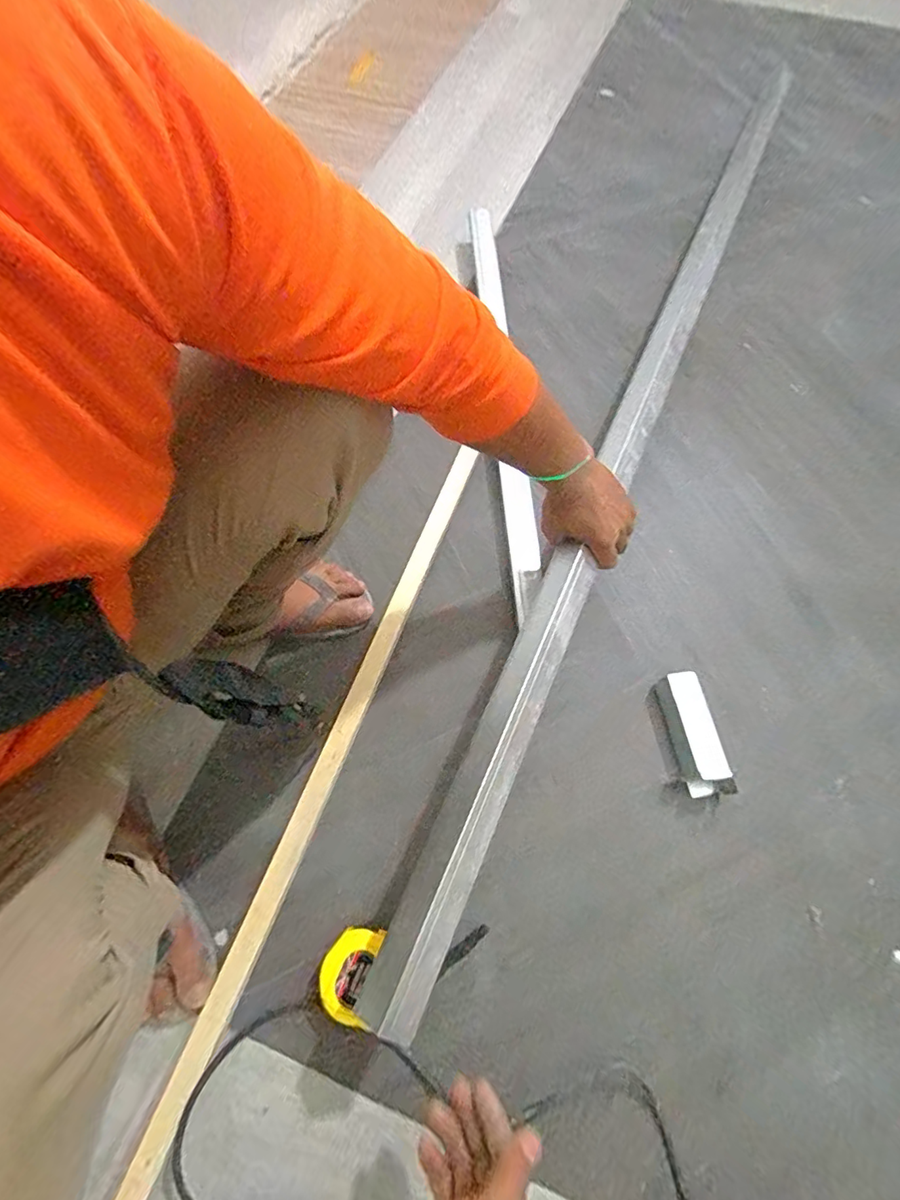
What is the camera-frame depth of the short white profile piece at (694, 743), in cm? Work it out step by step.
Edge pixels: (668, 674), (712, 797)
True size across the view ≈ 15.3 cm
Apparent size = √((712 - 668)² + (797 - 674)²) = 131 px
Focal length ≈ 530 px
Distance = focal length × true size / apparent size = 530 × 15.3 / 131 = 61.9 cm
